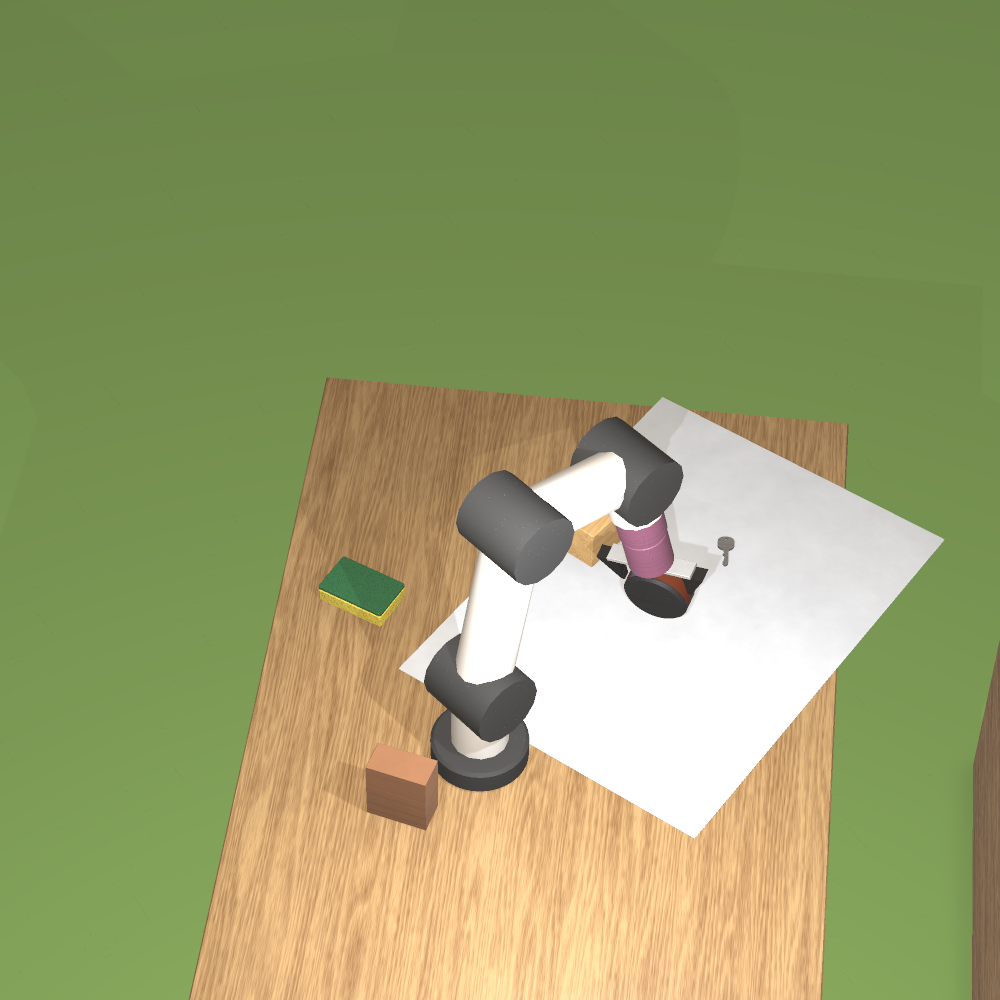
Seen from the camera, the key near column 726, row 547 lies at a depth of 12.4 feet.
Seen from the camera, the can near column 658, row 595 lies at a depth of 11.9 feet.
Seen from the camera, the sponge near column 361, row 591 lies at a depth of 12.2 feet.
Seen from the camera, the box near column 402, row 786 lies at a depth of 11.3 feet.
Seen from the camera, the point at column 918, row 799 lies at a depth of 14.6 feet.
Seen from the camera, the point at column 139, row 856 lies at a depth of 14.3 feet.
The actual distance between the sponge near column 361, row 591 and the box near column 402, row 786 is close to 1.2 feet.
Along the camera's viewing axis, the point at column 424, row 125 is 18.1 feet out.
